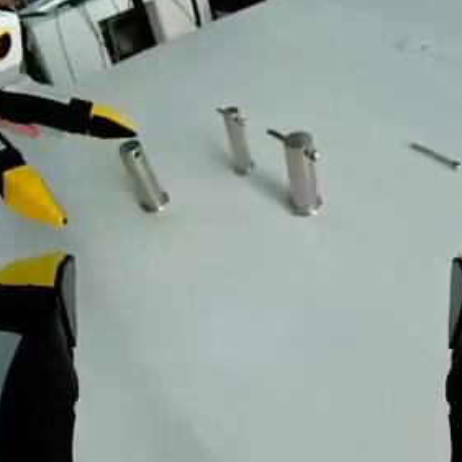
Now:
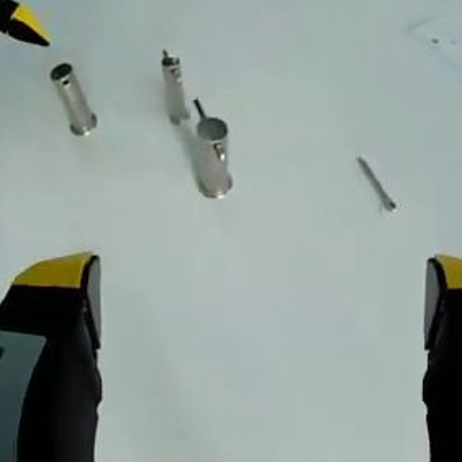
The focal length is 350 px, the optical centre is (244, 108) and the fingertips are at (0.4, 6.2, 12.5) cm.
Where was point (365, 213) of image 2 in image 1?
[437, 179]
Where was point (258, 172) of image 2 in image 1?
[339, 180]
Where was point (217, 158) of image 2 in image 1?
[308, 168]
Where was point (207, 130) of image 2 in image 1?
[294, 140]
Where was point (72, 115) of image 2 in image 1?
[144, 192]
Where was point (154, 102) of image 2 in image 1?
[216, 161]
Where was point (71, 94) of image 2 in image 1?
[141, 168]
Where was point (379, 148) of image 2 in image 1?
[421, 132]
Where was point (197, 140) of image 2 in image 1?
[279, 164]
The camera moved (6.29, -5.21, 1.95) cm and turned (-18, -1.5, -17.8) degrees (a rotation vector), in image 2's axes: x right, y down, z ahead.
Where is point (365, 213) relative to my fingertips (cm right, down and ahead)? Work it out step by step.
Match in image 1: (437, 179)
Lens distortion: too large to triangulate
Depth ≈ 23.8 cm
Right of the camera ≈ 8.9 cm
Down from the camera ≈ 7.7 cm
Offset = (right, down, depth) - fingertips = (8.9, 7.7, 23.8) - (0.4, 6.2, 12.5) = (8.5, 1.5, 11.3) cm
Between the fingers? no
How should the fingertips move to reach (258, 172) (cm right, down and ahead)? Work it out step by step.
Match in image 1: (339, 180)
Lens distortion: small
With the camera's turn undone = (339, 180) rotated by (18, 1.5, 17.8) degrees = (337, 97)
Disparity in x = 337 - 258 = 79 px
Pixels from centre = 337 - 244 = 93 px
Depth = (focal length · move right - pixels from centre · move ahead) / disparity = (350 · 6.29 - 93 · 1.95) / 79 = (2201.5 - 181.35) / 79 = 2020.15 / 79 = 25.6 cm
Right of the camera = (x - centre x) · depth / focal length = (258 - 244) · 25.6 / 350 = 1.0 cm
Down from the camera = (y - centre y) · depth / focal length = (172 - 108) · 25.6 / 350 = 4.7 cm
Offset = (right, down, depth) - fingertips = (1.0, 4.7, 25.6) - (0.4, 6.2, 12.5) = (0.6, -1.5, 13.1) cm
Between the fingers? no
